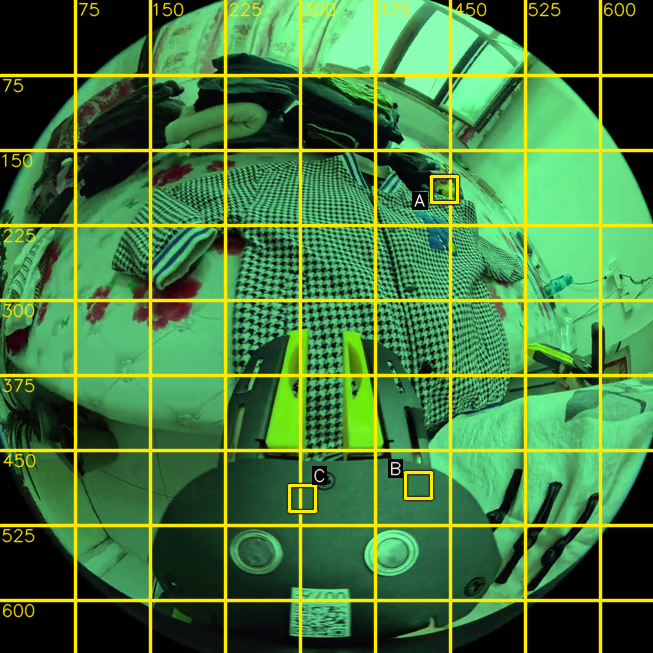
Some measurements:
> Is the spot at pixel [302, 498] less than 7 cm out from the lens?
yes
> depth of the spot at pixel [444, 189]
44 cm
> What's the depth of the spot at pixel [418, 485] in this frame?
4 cm
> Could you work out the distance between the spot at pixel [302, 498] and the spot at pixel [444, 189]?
74 cm
